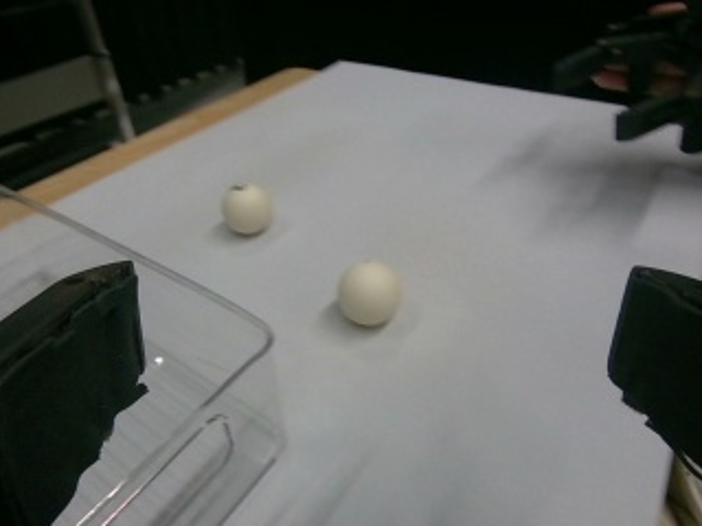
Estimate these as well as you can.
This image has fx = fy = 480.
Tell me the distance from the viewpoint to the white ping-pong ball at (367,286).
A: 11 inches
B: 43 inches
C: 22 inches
A
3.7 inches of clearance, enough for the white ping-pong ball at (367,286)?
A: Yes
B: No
A
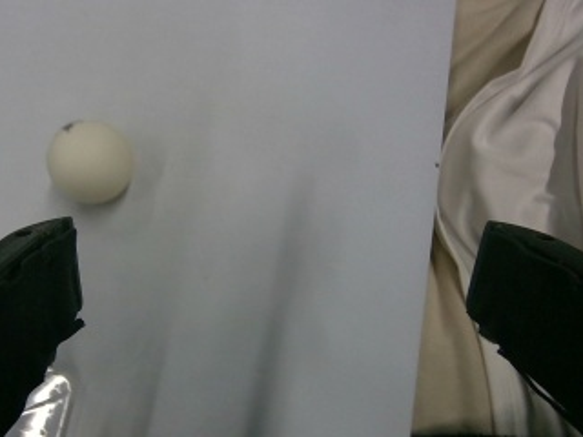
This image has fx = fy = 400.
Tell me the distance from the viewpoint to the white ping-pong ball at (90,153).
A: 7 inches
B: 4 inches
A
